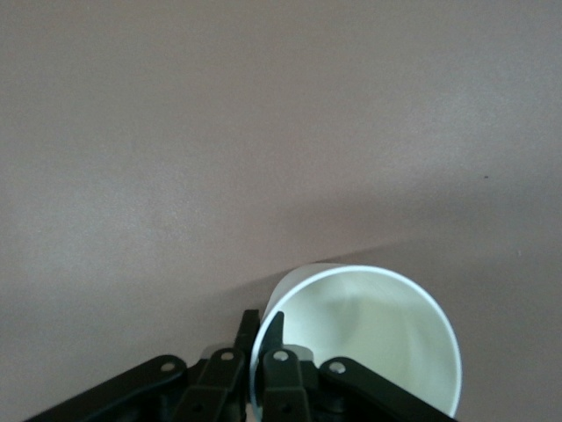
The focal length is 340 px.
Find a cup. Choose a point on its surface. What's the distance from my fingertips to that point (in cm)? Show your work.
Where the fingertips would meet: pixel (262, 343), depth ≈ 16.4 cm
Cup: pixel (365, 314), depth ≈ 18.8 cm
Ahead = object depth - fingertip depth = 18.8 - 16.4 = 2.4 cm
Right of the fingertips ≈ 5.6 cm
Down from the fingertips ≈ -0.7 cm
Total distance = sqrt(ahead^2 + right^2 + down^2) = sqrt(2.4^2 + 5.6^2 + (-0.7)^2) = 6.1 cm
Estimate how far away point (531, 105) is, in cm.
20.1
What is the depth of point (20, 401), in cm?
20.2
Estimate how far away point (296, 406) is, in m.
0.087
